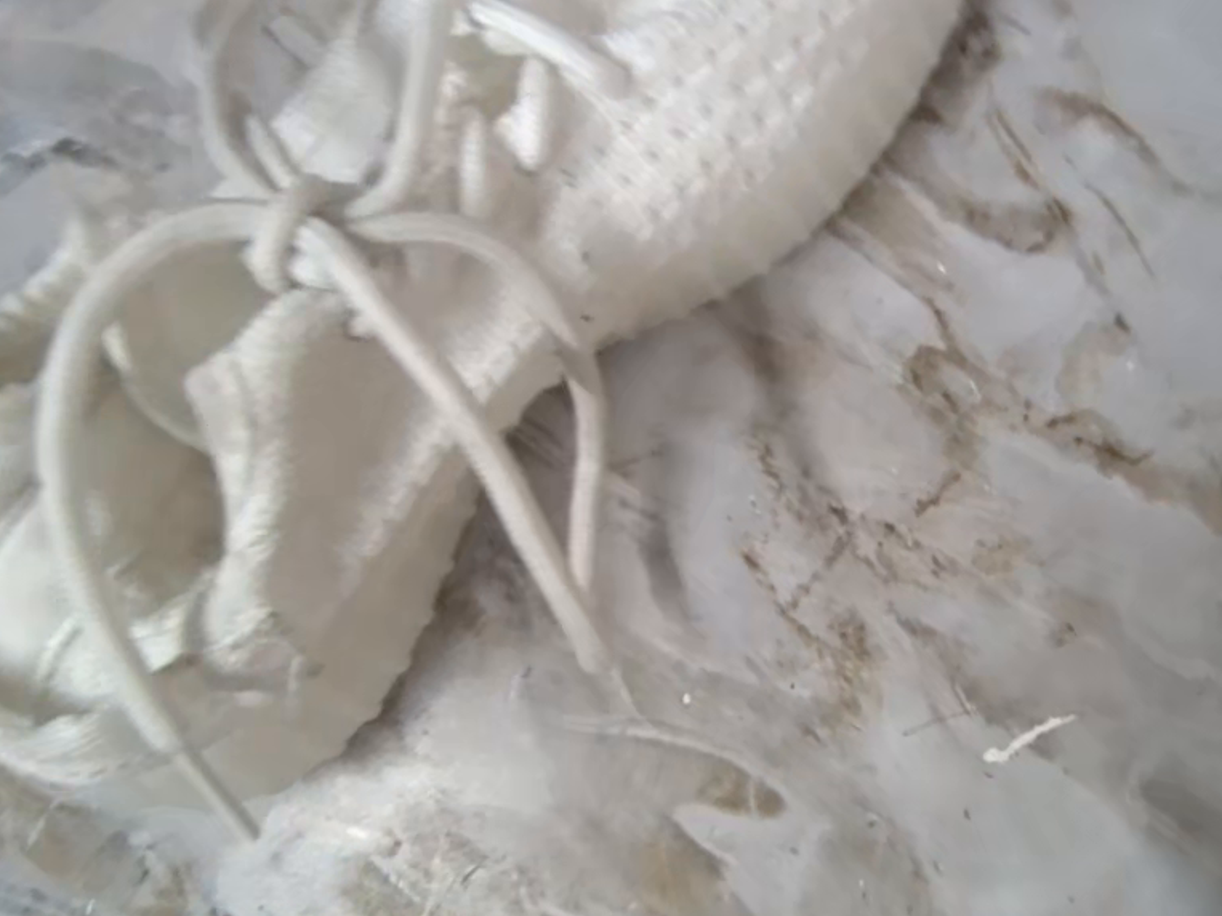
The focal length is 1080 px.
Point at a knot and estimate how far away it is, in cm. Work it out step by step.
Pixel: (313, 192)
Edge pixels: (254, 277), (320, 179)
Apparent size = √((320 - 254)² + (277 - 179)²) = 118 px
True size ≈ 1.7 cm
Distance from the camera = focal length × true size / apparent size = 1080 × 1.7 / 118 = 15.6 cm
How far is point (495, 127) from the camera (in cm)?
18.0
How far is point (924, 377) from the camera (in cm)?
20.7
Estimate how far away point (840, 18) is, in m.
0.185
